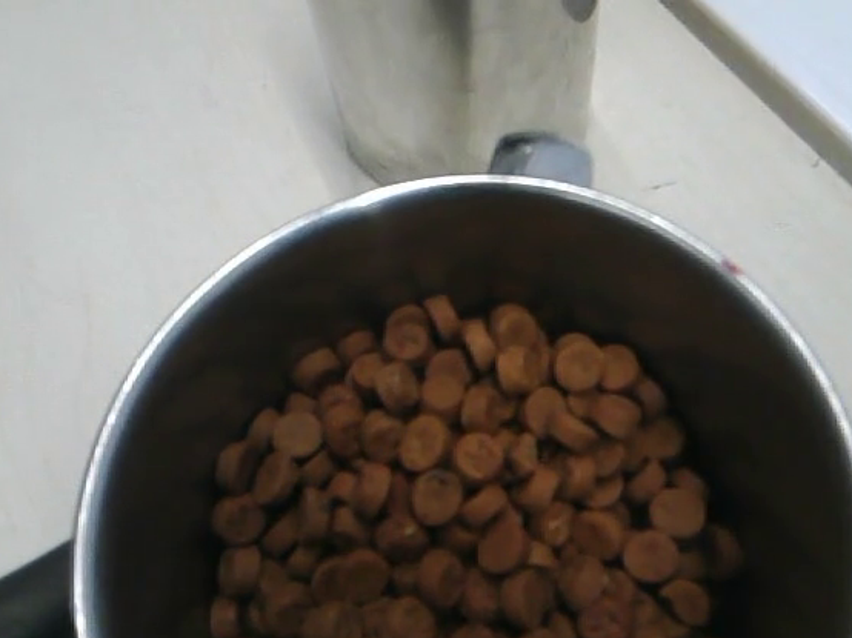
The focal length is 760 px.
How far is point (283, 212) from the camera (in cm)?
23.3
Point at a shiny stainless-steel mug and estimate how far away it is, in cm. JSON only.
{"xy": [434, 77], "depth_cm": 19.7}
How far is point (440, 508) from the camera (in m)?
0.088
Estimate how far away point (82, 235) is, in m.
0.232
